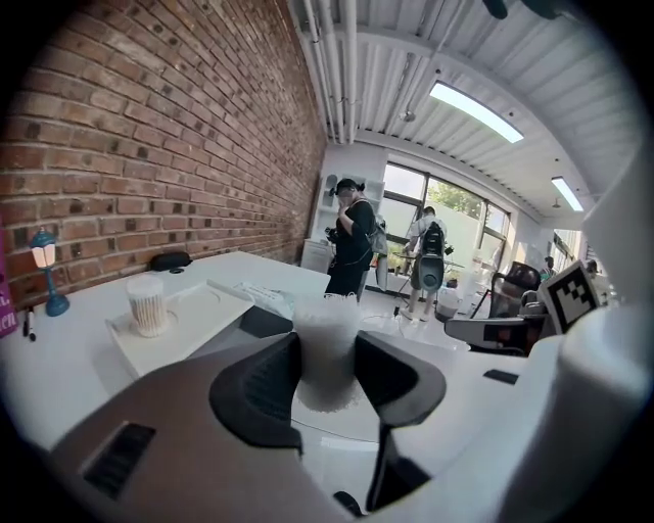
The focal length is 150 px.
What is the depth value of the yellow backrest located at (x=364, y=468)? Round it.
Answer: I can't see the yellow backrest here.
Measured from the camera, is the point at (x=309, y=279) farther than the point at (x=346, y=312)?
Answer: yes
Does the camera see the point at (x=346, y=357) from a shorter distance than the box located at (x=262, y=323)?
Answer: yes
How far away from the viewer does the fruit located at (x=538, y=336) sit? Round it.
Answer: I'd need a view that shows the fruit, and this one doesn't.
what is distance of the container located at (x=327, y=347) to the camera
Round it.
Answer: 3 inches
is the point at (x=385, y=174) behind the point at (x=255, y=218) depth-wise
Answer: yes
